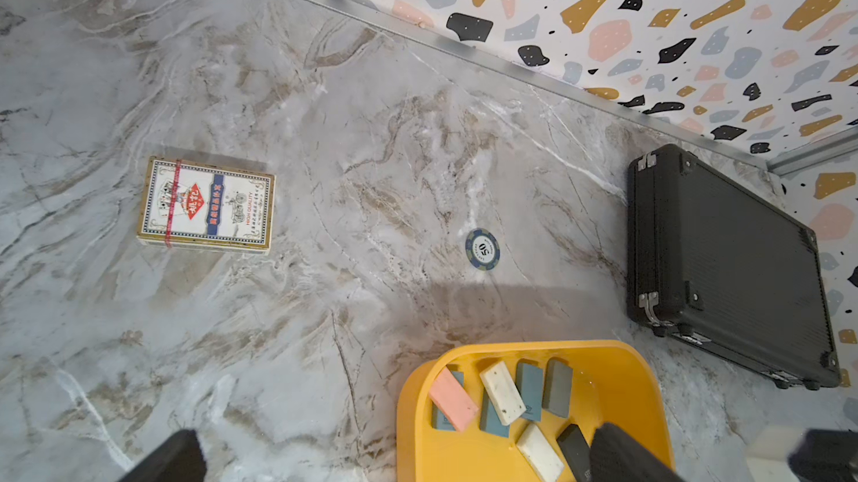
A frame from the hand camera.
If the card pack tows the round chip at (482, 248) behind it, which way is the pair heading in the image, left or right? left
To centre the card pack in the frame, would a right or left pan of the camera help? left
